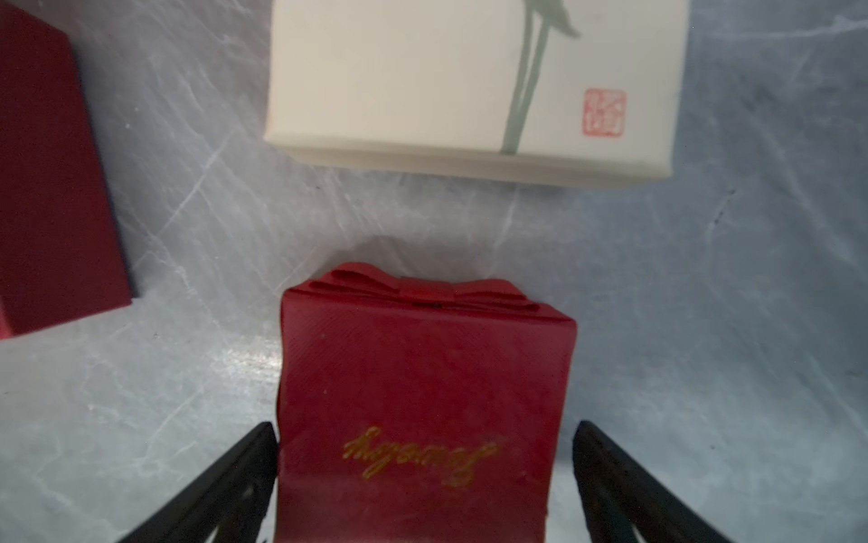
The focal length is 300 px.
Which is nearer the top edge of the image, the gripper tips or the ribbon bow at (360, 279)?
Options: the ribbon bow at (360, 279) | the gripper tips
the ribbon bow at (360, 279)

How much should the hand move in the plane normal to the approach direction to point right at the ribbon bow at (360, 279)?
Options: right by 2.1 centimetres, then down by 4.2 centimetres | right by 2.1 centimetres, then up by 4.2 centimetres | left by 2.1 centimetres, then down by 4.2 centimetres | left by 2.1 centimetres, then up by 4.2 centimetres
left by 2.1 centimetres, then up by 4.2 centimetres

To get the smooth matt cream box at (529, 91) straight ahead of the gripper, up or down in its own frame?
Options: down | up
up

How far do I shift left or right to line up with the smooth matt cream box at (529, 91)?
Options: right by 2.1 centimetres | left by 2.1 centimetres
right by 2.1 centimetres

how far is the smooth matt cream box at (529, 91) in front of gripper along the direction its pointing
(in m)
0.009 metres

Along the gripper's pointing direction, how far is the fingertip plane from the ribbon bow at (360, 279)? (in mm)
19 millimetres

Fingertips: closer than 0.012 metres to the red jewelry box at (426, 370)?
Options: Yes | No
No

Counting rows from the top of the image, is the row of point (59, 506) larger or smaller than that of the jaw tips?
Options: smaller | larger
larger

